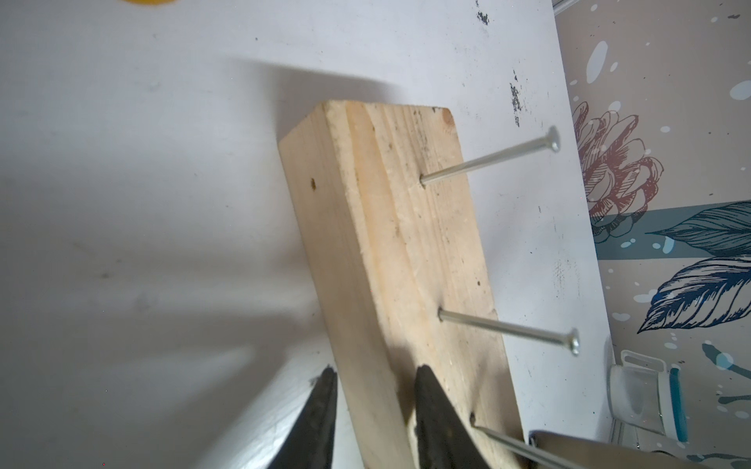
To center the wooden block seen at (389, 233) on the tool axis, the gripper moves 6 mm right and 44 mm up.
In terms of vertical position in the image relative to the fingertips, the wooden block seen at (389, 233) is further up.
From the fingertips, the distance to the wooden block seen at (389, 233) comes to 49 mm.
